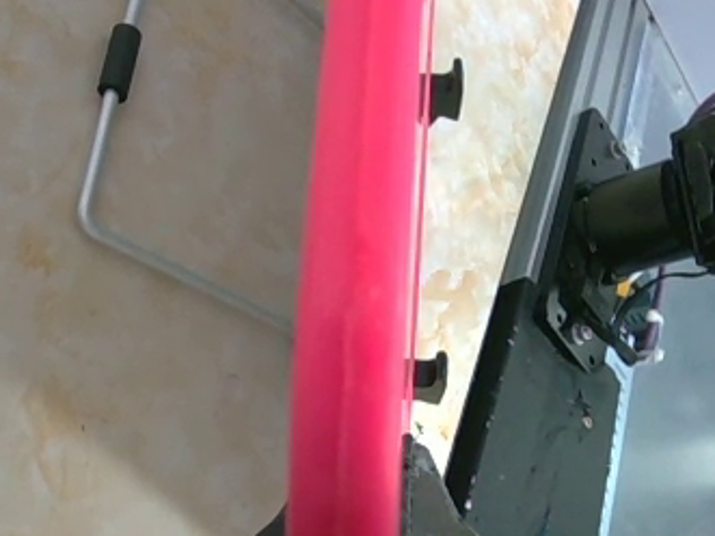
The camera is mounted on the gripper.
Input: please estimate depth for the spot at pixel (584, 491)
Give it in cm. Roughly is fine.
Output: 47 cm.
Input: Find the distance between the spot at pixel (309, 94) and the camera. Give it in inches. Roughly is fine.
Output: 15 in.
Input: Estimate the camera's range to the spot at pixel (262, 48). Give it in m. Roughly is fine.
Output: 0.37 m.
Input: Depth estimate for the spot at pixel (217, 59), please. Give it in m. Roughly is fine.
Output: 0.35 m.
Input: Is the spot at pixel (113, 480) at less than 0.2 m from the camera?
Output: No.
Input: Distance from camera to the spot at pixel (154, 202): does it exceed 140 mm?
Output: Yes.
